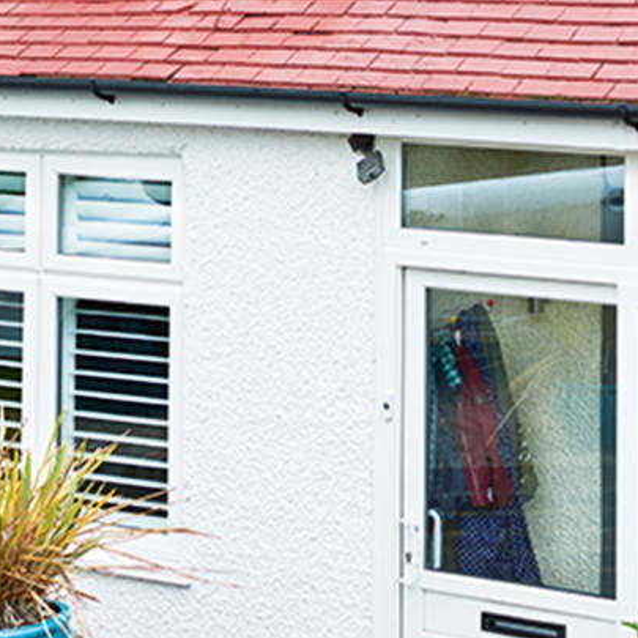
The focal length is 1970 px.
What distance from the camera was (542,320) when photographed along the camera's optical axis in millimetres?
8382

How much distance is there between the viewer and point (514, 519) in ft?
28.0

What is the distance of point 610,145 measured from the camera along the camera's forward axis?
307 inches

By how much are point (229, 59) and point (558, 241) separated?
1738 millimetres

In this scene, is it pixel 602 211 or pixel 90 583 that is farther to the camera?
pixel 90 583

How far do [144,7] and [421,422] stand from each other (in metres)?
2.47

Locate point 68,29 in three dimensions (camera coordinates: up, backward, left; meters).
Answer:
(1.39, -9.46, 1.20)

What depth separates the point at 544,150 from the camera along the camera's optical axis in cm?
821

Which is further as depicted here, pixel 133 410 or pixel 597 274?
pixel 133 410

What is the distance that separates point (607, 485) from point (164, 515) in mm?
2261

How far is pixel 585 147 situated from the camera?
7855mm

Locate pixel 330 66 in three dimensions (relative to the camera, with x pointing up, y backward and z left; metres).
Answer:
(1.09, -8.46, -0.05)

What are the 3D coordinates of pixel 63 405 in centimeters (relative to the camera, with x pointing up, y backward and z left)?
(-42, -971, 124)

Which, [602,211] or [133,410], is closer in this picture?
[602,211]

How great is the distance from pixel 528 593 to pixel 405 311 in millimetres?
1330

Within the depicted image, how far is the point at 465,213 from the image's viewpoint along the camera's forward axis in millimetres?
8473

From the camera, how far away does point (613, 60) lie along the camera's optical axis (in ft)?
25.6

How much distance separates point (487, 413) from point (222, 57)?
1.98m

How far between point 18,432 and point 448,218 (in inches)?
108

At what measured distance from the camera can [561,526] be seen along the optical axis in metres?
8.42

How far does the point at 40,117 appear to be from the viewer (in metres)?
9.35
